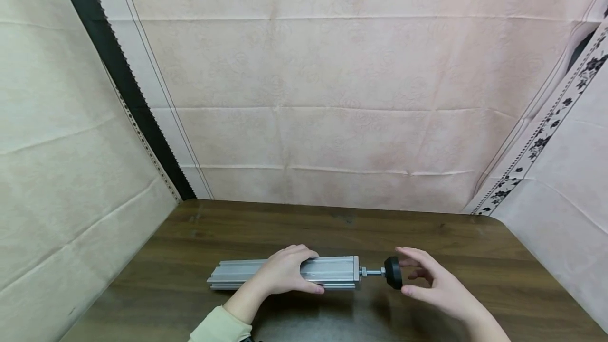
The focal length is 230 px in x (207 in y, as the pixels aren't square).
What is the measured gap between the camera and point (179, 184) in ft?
2.306

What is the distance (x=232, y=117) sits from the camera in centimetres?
54.5

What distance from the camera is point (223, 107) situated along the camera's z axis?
0.531 meters

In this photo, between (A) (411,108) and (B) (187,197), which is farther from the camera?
(B) (187,197)

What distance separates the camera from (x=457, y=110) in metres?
0.513

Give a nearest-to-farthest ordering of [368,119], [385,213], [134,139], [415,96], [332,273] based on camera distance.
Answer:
[332,273] < [415,96] < [368,119] < [134,139] < [385,213]

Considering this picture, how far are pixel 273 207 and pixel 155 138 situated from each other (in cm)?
38.8

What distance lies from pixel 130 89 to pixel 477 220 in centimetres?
100.8

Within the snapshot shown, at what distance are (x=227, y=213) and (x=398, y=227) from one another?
1.677 feet

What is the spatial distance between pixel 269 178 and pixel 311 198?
5.92 inches

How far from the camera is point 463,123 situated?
1.761ft

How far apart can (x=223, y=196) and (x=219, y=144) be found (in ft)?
0.737

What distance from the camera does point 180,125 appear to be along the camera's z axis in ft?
1.849

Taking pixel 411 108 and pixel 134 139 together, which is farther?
pixel 134 139

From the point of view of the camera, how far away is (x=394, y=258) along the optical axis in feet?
1.306

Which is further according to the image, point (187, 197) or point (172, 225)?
point (187, 197)

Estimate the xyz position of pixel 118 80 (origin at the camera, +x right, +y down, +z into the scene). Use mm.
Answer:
(-409, -220, 492)

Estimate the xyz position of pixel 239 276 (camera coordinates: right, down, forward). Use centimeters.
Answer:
(-14.0, 24.4, 47.2)

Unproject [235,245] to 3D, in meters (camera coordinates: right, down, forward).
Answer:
(-0.182, 0.214, 0.585)

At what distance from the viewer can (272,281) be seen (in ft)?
1.245

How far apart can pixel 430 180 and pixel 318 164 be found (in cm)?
32.0

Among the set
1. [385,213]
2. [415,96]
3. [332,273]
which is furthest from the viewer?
[385,213]

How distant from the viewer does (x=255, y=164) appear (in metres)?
0.646
